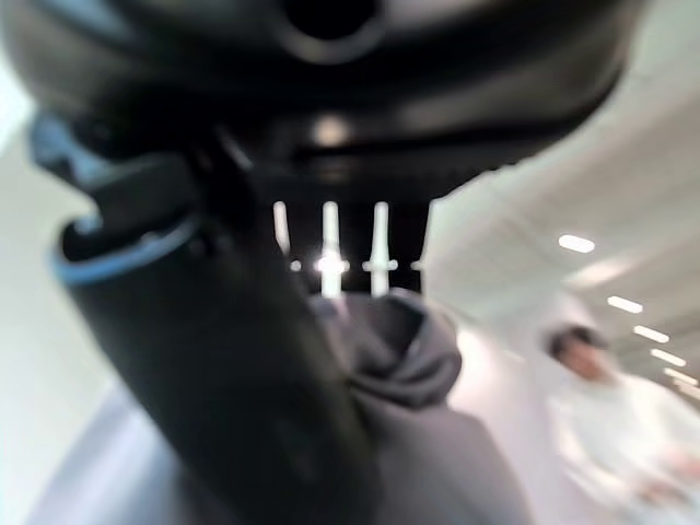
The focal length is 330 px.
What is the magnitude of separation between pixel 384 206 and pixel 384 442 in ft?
0.227

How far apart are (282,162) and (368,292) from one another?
0.217 ft

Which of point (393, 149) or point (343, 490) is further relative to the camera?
point (343, 490)

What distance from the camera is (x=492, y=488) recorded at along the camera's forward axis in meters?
0.095

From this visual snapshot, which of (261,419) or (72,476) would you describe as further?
(72,476)

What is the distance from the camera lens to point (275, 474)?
8.1 centimetres

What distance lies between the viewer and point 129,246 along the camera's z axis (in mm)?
60

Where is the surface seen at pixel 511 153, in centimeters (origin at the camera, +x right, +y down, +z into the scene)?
(3.2, -2.3, 6.4)

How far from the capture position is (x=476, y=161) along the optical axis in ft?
0.216

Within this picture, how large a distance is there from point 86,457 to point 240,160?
104 mm

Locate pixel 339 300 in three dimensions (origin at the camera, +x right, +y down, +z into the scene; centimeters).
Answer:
(-0.3, 0.9, 10.9)

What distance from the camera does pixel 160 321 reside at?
0.208ft

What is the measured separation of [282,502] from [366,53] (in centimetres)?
9.8

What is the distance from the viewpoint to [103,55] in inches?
1.84

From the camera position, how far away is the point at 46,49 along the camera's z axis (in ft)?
0.154

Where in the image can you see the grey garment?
(405, 362)

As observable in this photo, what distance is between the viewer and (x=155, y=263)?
5.9 cm

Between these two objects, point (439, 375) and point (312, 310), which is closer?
point (312, 310)
